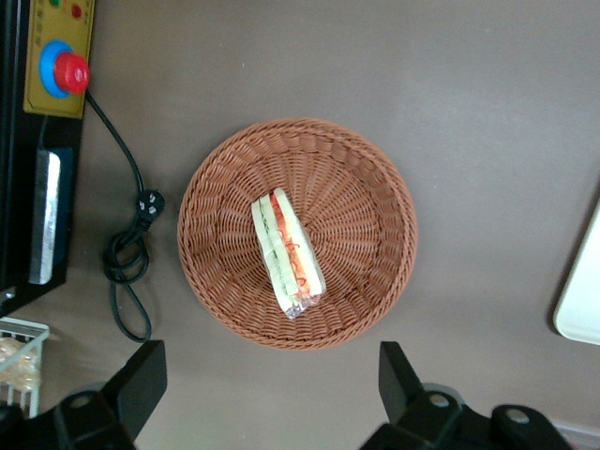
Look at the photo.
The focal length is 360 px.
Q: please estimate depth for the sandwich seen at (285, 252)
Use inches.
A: 16.2 inches
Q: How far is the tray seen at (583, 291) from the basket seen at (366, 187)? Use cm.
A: 34.5 centimetres
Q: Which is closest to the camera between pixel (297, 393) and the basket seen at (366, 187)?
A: the basket seen at (366, 187)
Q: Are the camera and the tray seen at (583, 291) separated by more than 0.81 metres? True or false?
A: false
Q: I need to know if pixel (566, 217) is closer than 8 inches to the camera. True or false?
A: false
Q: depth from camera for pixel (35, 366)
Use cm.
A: 52.0 centimetres
